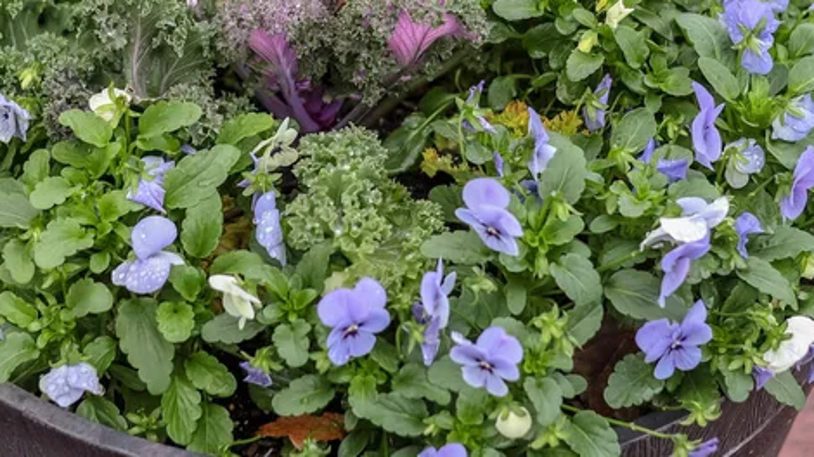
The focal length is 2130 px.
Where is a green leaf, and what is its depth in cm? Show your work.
Pixel: (146, 343)
Edges: (129, 300), (163, 392)
Size in the image = √((163 − 129)² + (392 − 300)²) = 98 px
True size ≈ 4.0 cm
Distance = focal length × true size / size in the image = 2130 × 4.0 / 98 = 86.9 cm
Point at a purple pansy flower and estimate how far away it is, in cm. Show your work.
Pixel: (433, 308)
Edges: (426, 364), (440, 258)
Size in the image = √((440 − 426)² + (364 − 258)²) = 107 px
True size ≈ 4.2 cm
Distance = focal length × true size / size in the image = 2130 × 4.2 / 107 = 83.6 cm
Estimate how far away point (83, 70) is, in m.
0.935
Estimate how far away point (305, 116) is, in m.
0.989
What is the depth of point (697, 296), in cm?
88.8
